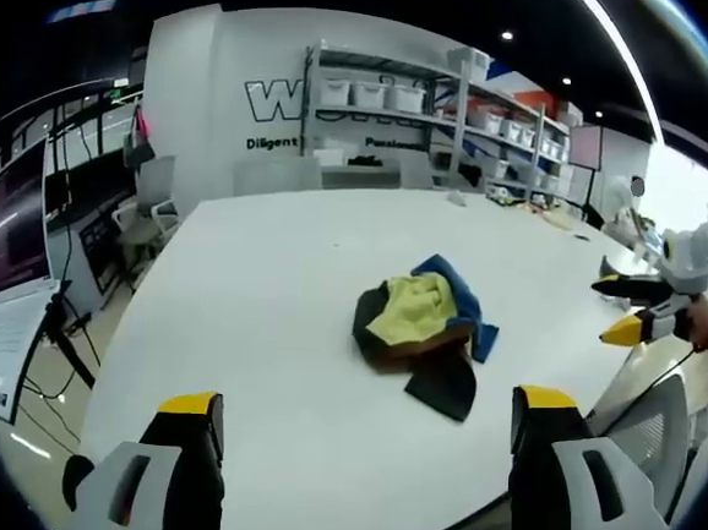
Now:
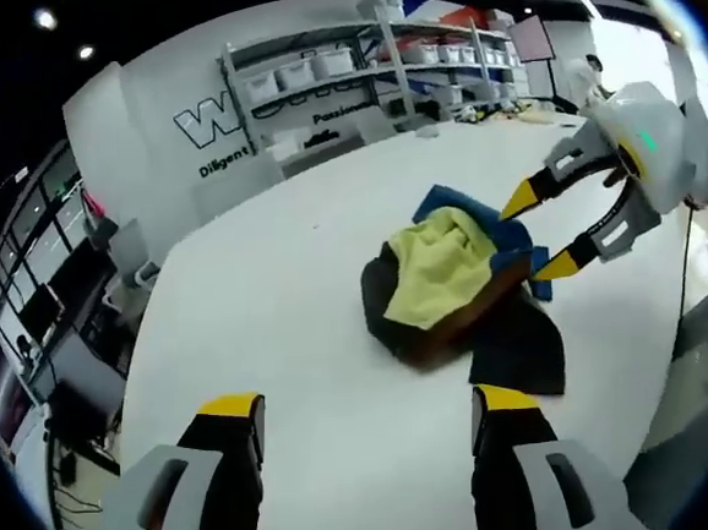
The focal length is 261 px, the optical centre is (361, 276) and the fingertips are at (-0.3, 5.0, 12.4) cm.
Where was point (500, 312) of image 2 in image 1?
[441, 355]
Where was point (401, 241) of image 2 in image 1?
[395, 284]
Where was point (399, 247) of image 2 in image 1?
[393, 288]
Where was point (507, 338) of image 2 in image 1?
[439, 372]
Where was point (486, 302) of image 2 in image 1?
[434, 344]
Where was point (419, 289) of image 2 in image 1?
[396, 319]
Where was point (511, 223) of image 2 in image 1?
[472, 299]
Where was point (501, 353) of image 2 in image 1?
[431, 380]
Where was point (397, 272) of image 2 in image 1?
[386, 303]
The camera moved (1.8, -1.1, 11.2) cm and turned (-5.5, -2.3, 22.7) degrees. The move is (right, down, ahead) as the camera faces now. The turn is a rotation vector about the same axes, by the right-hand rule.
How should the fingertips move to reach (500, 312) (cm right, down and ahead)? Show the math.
Same point in image 1: (441, 355)
Lens distortion: too large to triangulate
Depth ≈ 21.6 cm
Right of the camera ≈ 13.0 cm
Down from the camera ≈ 3.4 cm
Offset = (right, down, depth) - fingertips = (13.0, 3.4, 21.6) - (-0.3, 5.0, 12.4) = (13.3, -1.6, 9.2) cm
Would the fingertips close on that exact spot? no
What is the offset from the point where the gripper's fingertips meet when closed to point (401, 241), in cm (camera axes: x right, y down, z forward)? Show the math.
Same point in image 1: (395, 284)
Lens distortion: small
With the camera's turn undone = (395, 284) rotated by (5.5, 2.3, -22.7) degrees = (401, 244)
Parallax in y = 244 - 241 = 3 px, too small to triangulate
Depth ≈ 28.6 cm
Right of the camera = (x - centre x) * depth / focal length = (401 - 361) * 28.6 / 261 = 4.4 cm
Down from the camera = (y - centre y) * depth / focal length = (241 - 276) * 28.6 / 261 = -3.8 cm
Offset = (right, down, depth) - fingertips = (4.4, -3.8, 28.6) - (-0.3, 5.0, 12.4) = (4.7, -8.8, 16.2) cm
Would the fingertips close on that exact spot? no
